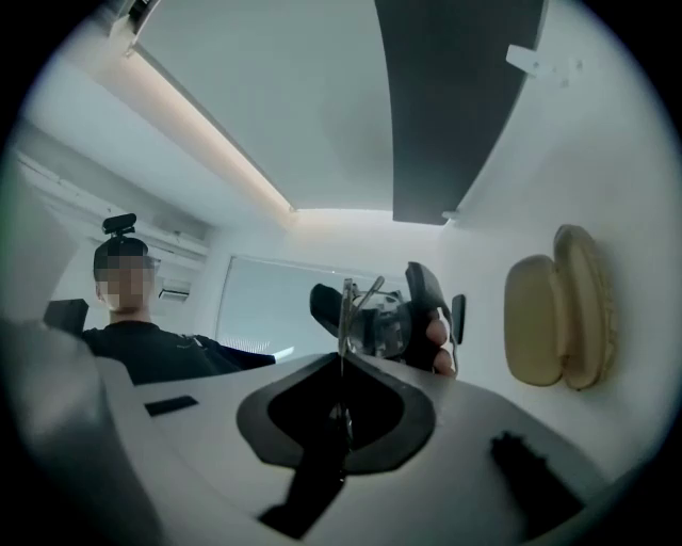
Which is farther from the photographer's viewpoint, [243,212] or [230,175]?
[243,212]

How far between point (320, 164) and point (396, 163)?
41.6cm

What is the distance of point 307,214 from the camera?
1.129m

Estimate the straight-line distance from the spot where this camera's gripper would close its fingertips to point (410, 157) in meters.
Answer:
0.454

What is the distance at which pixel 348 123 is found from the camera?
422mm

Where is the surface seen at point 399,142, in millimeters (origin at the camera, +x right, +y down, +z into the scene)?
(134, -305, 304)

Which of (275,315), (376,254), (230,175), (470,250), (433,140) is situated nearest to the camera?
(433,140)

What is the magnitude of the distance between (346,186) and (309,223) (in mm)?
444

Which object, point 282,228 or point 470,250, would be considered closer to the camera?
point 470,250

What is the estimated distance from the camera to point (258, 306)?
1160 mm

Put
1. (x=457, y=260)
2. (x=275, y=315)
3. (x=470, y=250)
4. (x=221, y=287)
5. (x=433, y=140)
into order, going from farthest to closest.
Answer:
(x=221, y=287), (x=275, y=315), (x=457, y=260), (x=470, y=250), (x=433, y=140)

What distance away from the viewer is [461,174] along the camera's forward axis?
1.111 feet

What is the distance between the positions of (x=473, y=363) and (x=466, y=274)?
0.259 m

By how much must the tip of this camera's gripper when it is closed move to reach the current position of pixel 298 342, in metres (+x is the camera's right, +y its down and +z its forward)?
(-0.288, 0.431, 0.926)

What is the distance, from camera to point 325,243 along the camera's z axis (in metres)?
1.054

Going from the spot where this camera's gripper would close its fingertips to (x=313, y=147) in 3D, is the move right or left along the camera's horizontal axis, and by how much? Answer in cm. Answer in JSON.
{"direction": "left", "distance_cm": 10.6}

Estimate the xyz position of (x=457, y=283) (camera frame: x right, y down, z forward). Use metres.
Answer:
(0.400, 0.037, 0.485)

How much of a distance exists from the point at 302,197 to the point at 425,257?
0.828 meters

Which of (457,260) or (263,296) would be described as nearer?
(457,260)

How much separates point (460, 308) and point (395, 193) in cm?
42.2

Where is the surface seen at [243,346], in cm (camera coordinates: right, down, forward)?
(-81.3, 60.9, 114.0)

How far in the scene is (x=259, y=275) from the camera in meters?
1.196

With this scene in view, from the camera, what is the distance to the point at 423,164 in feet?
1.151

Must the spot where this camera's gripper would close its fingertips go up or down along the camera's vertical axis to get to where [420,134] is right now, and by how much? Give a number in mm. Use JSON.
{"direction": "up", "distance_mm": 356}

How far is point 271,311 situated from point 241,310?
1.054 feet

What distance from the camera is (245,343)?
1.138 metres

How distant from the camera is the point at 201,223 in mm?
1357
